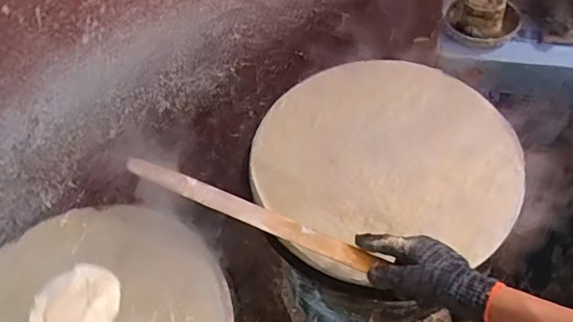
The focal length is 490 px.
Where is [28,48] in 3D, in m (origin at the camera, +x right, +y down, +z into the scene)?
(-0.408, -0.179, 0.780)

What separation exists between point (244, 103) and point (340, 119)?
0.559 metres

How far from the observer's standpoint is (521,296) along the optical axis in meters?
0.490

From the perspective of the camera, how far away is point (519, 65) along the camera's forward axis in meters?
0.893

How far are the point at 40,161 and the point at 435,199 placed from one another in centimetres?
73.0

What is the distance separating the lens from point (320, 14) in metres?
1.254

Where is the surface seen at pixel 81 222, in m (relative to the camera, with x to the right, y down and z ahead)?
(-0.294, 0.088, 0.706)

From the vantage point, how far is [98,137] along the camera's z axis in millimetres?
1001

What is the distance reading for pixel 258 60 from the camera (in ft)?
3.922

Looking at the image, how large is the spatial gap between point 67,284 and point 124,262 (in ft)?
0.332

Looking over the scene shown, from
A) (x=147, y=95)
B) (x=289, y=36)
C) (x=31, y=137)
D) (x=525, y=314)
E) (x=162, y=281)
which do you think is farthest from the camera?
(x=289, y=36)

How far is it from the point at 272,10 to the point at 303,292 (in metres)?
0.622

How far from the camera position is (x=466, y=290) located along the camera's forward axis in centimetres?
49.6

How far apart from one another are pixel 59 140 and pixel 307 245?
0.591m

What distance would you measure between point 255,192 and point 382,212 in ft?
0.599

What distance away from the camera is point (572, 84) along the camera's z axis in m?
0.882

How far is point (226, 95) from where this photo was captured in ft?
3.916

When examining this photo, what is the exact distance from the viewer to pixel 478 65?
911 millimetres

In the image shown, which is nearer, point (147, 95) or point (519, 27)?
point (519, 27)

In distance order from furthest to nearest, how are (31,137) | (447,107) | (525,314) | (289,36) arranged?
(289,36), (31,137), (447,107), (525,314)

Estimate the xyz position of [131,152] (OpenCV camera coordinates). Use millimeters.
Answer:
(-339, -19, 1076)

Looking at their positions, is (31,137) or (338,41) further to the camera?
(338,41)

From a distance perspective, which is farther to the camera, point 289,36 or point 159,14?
point 289,36
